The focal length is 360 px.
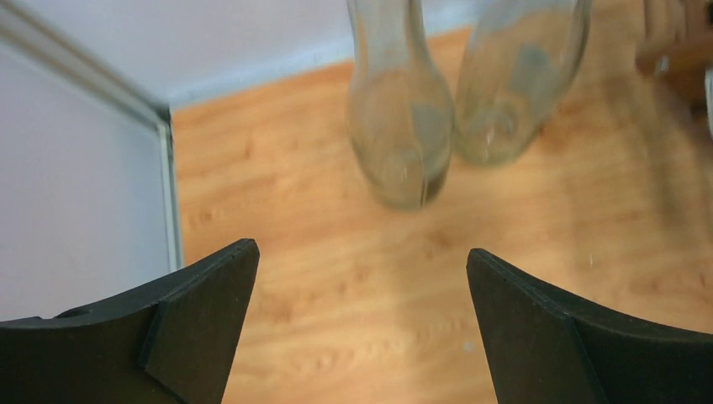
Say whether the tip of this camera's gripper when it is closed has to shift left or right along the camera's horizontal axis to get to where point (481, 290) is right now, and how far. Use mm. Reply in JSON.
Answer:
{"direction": "right", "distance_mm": 43}

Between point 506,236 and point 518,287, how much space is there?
0.287 metres

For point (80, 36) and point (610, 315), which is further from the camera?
point (80, 36)

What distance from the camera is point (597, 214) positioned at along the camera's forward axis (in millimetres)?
358

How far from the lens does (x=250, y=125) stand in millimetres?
443

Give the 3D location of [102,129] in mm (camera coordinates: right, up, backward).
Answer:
(-287, 84, -396)

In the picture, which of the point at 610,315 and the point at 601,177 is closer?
the point at 610,315

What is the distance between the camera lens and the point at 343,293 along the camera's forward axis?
38.0cm

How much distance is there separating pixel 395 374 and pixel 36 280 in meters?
0.319

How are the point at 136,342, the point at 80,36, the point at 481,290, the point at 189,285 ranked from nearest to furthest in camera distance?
the point at 136,342 → the point at 189,285 → the point at 481,290 → the point at 80,36

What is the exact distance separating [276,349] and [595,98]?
0.431 metres

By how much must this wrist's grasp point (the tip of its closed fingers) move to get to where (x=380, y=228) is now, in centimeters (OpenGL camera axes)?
(1.9, -0.6, -24.0)

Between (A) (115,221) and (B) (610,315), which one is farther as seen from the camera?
(A) (115,221)

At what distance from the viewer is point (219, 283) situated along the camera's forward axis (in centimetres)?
11.2

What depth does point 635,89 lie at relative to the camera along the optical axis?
37.9cm

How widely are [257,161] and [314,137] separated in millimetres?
74

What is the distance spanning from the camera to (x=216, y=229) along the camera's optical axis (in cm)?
41.9

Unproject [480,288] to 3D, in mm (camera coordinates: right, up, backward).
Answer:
(43, -30, -132)

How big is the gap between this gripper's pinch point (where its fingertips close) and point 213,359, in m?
0.066

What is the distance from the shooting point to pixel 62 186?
13.03 inches

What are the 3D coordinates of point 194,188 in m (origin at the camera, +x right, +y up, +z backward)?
(-0.203, 0.021, -0.436)

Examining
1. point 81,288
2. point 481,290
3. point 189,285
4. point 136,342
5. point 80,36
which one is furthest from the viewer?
point 80,36

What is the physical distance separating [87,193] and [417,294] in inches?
13.53

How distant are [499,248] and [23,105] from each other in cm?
45.7

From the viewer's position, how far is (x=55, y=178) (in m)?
0.326

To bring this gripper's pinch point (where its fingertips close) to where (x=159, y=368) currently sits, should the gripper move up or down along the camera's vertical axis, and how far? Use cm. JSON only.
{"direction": "down", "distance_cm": 1.8}

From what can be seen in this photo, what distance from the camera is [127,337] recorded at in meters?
0.070
